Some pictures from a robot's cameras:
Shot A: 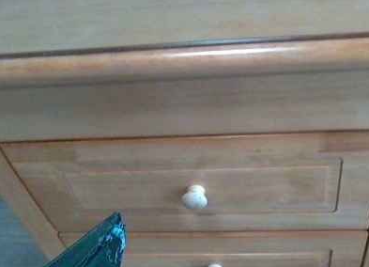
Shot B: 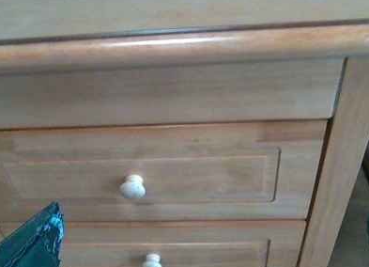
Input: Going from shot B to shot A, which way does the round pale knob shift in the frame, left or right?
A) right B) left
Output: A) right
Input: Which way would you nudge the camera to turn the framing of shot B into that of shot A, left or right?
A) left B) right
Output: A) left
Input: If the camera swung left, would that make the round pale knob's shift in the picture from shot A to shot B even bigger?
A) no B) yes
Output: A) no
